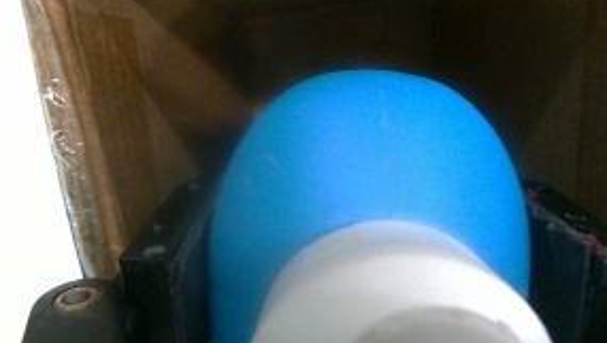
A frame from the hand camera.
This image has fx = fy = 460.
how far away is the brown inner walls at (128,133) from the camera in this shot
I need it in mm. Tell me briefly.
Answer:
The camera is separated from the brown inner walls at (128,133) by 91mm.
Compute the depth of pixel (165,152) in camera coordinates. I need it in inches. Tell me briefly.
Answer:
Pixel (165,152) sits 3.6in from the camera.
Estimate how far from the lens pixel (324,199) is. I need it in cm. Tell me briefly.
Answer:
The camera sees pixel (324,199) at a depth of 7.0cm.
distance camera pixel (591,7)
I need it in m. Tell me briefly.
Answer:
The distance between the lens and pixel (591,7) is 0.088m.
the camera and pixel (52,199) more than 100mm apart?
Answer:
yes
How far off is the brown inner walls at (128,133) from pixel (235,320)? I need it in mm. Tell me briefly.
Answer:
Pixel (235,320) and the brown inner walls at (128,133) sit about 42mm from each other.
